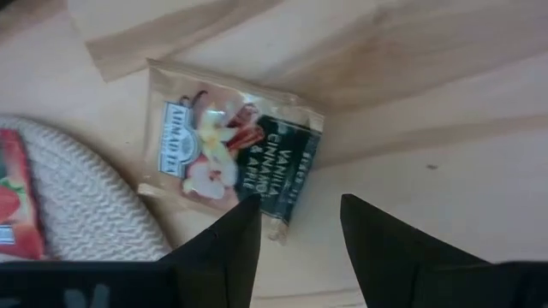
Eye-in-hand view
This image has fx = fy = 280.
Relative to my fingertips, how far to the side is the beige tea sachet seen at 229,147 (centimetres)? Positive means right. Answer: -3.0
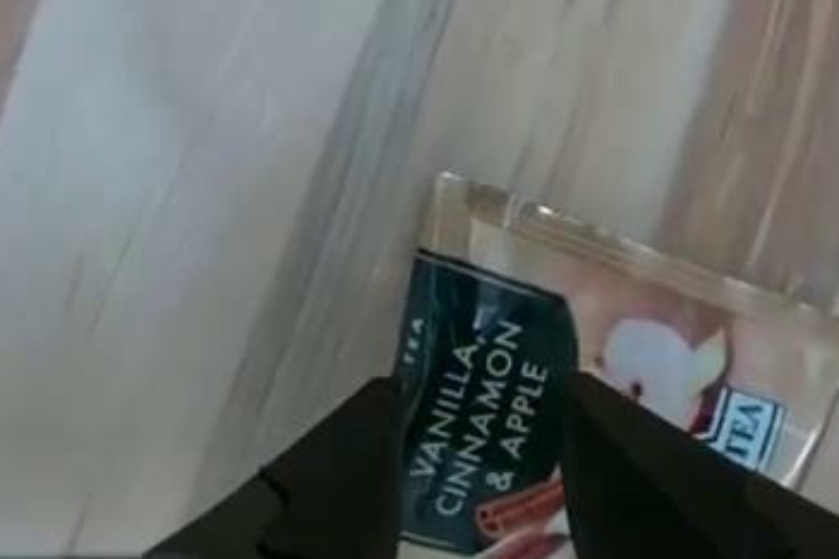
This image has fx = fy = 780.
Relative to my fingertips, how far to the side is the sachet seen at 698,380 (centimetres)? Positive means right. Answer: 3.6
